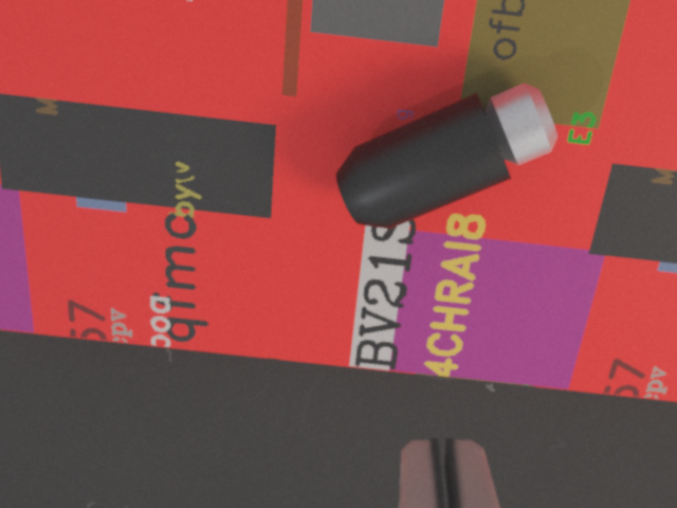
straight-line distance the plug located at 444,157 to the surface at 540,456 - 13 cm
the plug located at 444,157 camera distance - 18 cm
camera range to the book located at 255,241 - 22 cm
